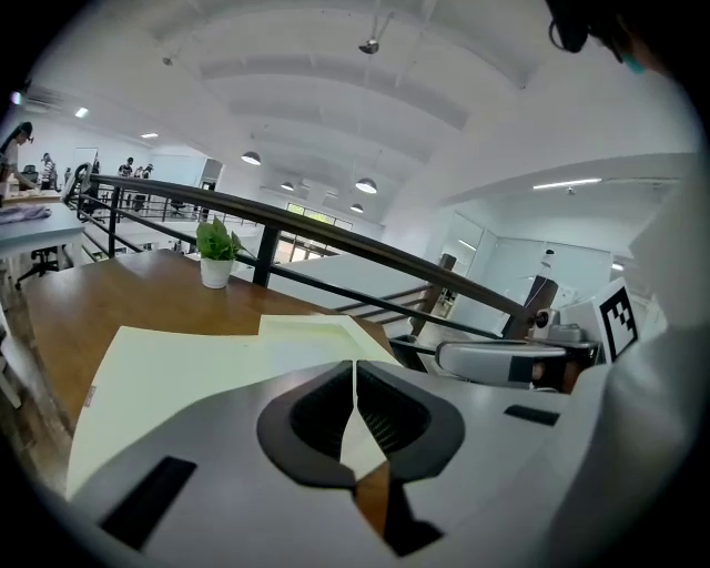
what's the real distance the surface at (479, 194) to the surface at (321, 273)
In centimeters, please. 230.8 cm
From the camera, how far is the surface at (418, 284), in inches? 90.6 in
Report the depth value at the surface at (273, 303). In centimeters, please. 48.9 cm
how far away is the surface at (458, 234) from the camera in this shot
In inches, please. 126.4 in
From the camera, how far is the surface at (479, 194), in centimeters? 175.9 cm
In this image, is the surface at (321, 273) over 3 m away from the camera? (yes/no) no
